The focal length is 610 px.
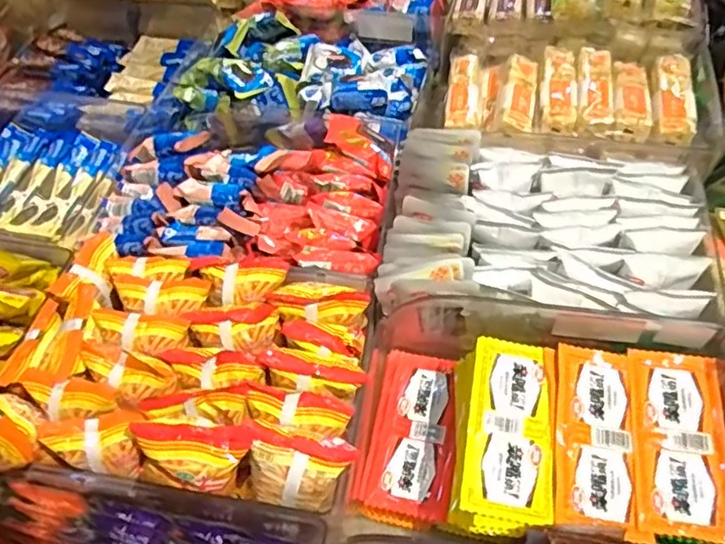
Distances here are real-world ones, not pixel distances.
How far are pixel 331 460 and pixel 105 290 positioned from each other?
10.24 inches

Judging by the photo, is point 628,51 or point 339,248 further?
point 628,51

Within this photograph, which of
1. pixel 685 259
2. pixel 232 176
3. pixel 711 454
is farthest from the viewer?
pixel 232 176

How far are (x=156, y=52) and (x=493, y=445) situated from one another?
67.8 cm

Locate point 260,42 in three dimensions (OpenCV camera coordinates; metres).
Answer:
(-0.130, -0.292, 0.765)

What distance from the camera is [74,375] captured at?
0.478 m

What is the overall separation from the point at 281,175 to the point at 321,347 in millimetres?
247

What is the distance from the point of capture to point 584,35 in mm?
764

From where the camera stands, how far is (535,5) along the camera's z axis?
30.67 inches

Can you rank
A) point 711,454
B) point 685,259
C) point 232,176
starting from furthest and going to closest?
1. point 232,176
2. point 685,259
3. point 711,454

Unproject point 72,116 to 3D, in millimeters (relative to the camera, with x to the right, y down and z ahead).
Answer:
(-362, -194, 756)

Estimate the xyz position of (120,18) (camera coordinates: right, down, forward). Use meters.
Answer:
(-0.344, -0.360, 0.858)

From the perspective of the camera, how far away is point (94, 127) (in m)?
0.750

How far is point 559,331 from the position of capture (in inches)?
20.50

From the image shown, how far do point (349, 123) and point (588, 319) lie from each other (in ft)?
1.008

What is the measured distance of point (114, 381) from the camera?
18.27 inches

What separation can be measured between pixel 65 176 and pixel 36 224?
6.8 centimetres

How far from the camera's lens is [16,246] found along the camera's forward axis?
0.568 metres

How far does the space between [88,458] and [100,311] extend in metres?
0.119

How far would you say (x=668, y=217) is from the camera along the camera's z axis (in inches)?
21.65

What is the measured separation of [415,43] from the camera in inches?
29.98
